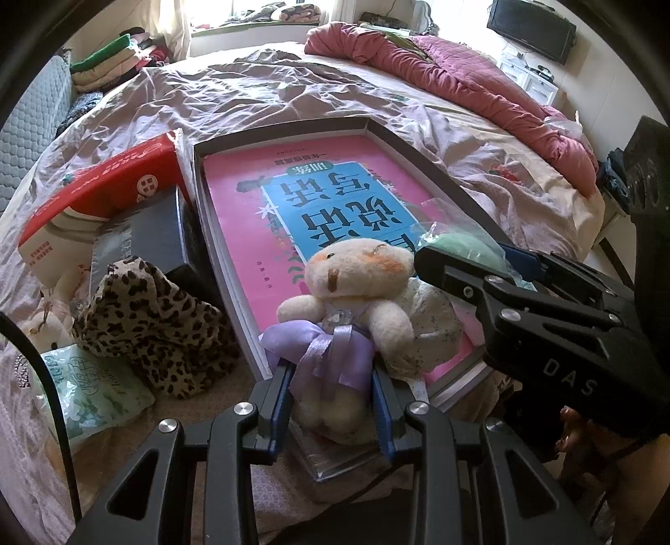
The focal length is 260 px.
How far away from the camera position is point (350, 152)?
272mm

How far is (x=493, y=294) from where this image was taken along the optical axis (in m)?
0.089

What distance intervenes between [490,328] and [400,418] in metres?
0.042

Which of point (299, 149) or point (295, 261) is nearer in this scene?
point (295, 261)

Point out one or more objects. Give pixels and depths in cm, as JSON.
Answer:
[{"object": "tray", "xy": [427, 172], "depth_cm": 24.6}]

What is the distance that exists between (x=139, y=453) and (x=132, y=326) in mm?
66

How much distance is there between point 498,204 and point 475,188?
0.116 feet

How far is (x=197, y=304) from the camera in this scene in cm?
12.6

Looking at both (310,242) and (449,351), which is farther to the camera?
(310,242)

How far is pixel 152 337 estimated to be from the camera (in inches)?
4.60

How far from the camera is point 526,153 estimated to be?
0.437m

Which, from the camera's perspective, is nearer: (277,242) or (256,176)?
(277,242)

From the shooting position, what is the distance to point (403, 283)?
124 mm

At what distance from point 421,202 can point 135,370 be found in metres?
0.286

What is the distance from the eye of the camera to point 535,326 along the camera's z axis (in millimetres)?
61

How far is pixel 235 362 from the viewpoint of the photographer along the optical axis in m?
0.144

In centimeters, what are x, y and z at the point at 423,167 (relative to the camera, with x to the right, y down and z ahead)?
(10.0, -13.8, 24.8)

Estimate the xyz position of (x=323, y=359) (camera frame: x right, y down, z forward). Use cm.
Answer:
(-0.4, 2.6, 9.7)
